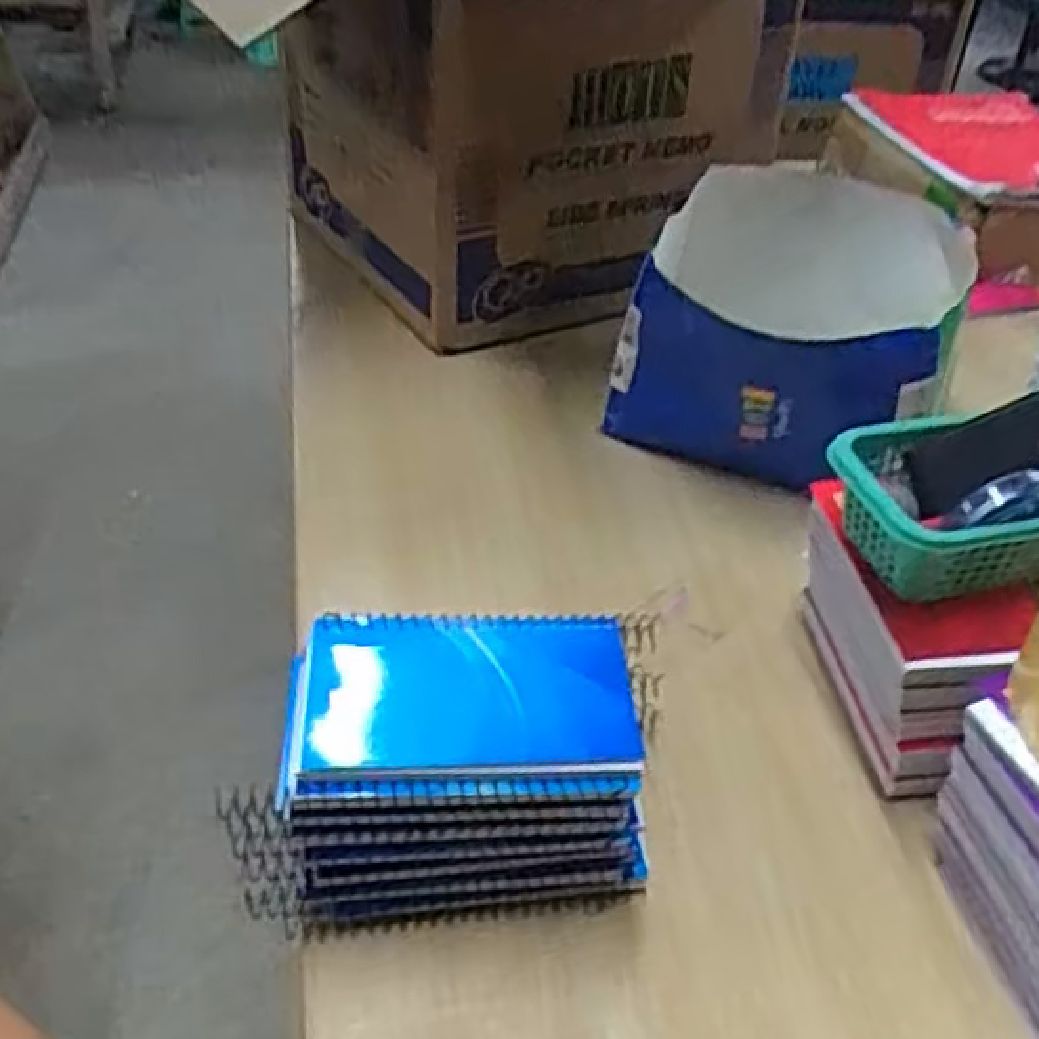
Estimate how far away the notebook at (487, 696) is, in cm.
44.0
